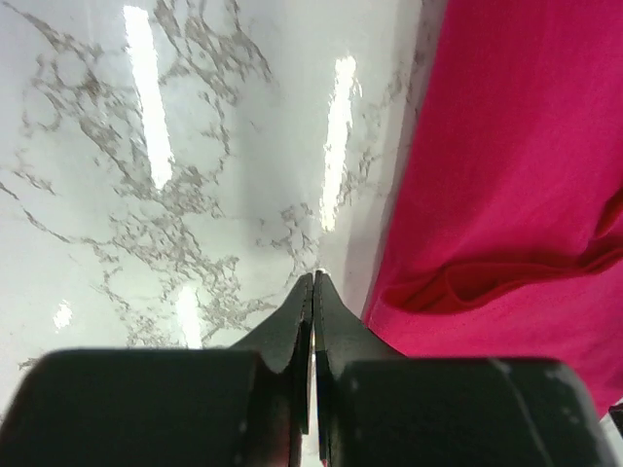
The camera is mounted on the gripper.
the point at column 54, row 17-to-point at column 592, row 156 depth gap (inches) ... 1.7
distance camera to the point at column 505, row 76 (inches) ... 4.6
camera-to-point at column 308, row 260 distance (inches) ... 6.5
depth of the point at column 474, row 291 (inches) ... 6.6
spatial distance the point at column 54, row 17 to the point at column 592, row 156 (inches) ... 7.1
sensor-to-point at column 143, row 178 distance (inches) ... 5.1
